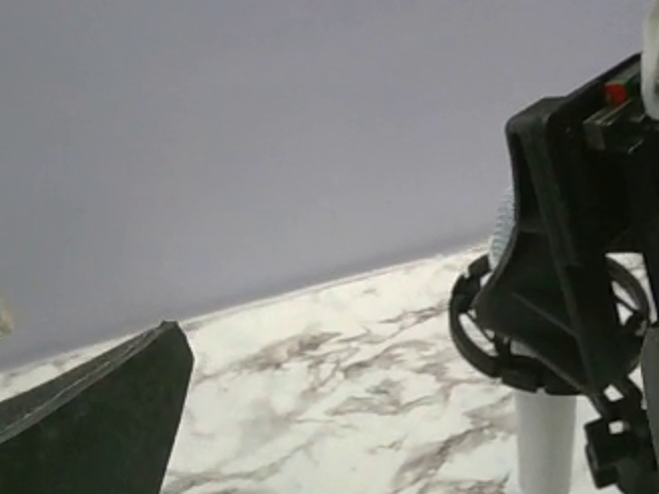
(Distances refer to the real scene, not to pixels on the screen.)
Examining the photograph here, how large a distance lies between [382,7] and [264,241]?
0.25 meters

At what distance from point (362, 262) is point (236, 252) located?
132mm

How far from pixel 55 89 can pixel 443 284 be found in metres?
0.39

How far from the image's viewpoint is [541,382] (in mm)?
326

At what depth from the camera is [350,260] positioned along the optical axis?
2.693ft

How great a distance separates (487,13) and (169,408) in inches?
25.13

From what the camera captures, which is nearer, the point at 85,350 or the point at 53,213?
the point at 53,213

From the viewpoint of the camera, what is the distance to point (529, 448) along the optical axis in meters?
0.40

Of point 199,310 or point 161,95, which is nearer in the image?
point 161,95

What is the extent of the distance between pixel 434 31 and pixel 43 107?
33.3cm

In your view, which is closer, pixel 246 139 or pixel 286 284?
pixel 246 139

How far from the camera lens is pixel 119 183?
712 millimetres

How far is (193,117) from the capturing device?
69.6cm

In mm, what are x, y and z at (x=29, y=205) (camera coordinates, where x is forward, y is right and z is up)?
(702, -248, 34)

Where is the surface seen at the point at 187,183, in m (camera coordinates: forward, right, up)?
(0.728, -0.123, 0.056)

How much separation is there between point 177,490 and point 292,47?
373mm

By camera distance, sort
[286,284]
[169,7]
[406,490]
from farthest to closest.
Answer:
1. [286,284]
2. [169,7]
3. [406,490]

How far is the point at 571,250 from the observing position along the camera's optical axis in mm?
244

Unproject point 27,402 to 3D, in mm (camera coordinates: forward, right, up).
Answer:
(111, -40, -21)

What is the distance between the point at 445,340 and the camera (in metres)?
0.73

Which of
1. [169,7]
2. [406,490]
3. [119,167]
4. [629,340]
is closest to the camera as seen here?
[629,340]

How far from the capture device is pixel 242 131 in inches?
28.11

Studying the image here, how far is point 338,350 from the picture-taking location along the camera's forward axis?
0.74m
